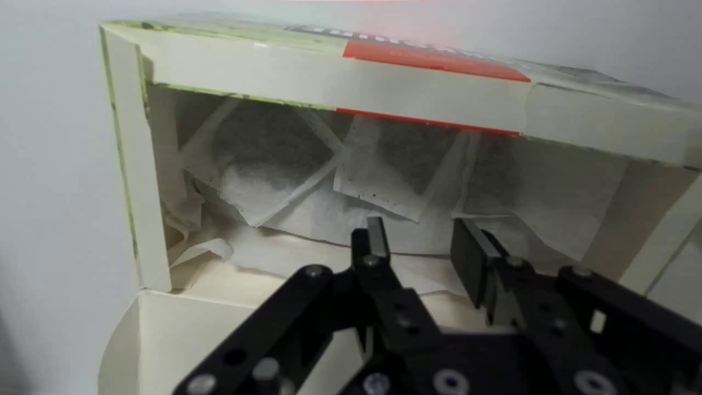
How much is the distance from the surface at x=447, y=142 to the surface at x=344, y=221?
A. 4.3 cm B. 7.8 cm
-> B
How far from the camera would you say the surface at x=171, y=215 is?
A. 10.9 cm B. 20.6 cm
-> B
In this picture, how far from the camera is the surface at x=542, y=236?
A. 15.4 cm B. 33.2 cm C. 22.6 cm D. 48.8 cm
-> C
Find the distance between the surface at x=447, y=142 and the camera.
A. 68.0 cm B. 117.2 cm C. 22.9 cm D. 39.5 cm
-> C
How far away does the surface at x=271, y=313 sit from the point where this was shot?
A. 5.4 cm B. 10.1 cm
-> B
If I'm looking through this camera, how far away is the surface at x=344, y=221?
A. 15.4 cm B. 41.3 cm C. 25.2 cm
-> C
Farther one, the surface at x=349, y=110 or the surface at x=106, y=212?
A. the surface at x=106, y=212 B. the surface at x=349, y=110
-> A
